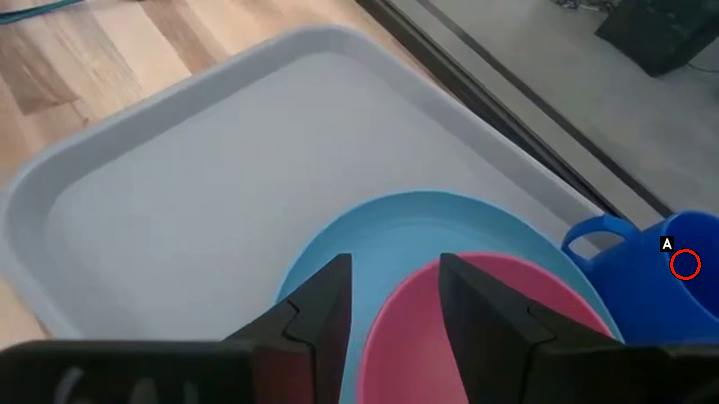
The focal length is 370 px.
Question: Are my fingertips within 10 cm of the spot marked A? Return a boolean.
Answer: False

